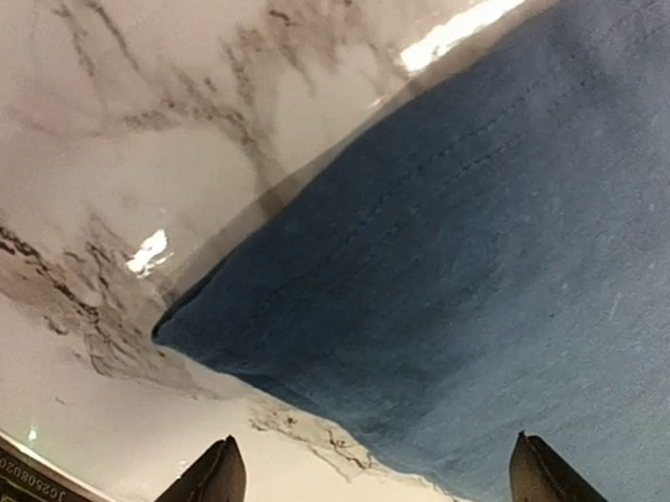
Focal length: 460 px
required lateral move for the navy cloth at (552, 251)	Right
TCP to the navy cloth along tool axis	3.2 cm
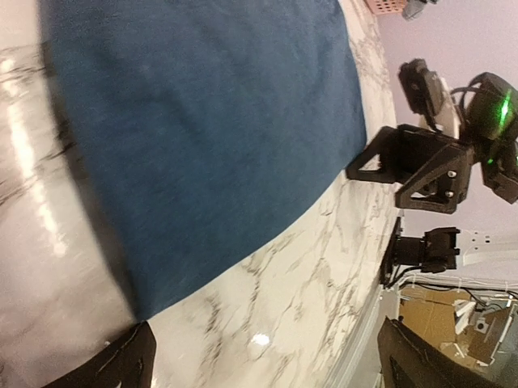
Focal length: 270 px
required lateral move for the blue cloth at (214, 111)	Left
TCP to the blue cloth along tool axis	5.6 cm
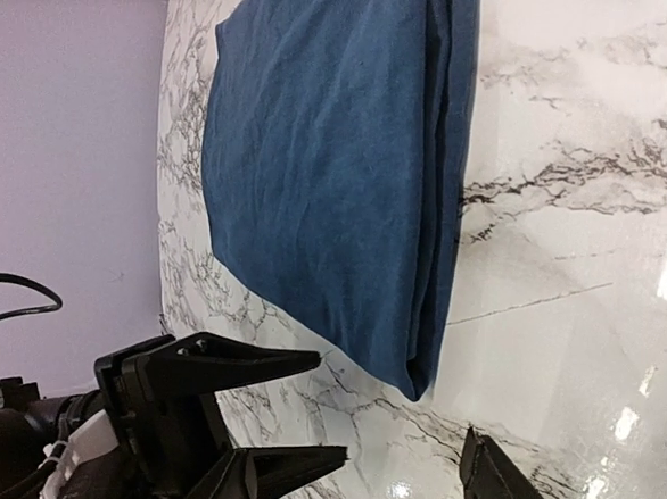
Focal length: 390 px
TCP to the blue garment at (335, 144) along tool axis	11.8 cm
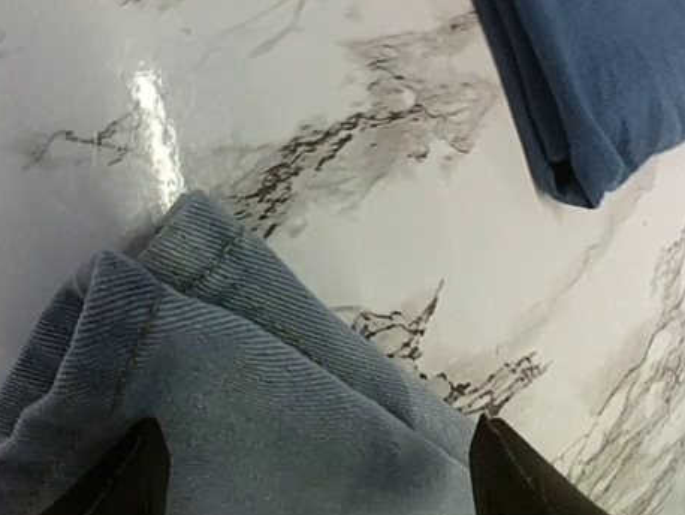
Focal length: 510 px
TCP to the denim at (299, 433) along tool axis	1.5 cm
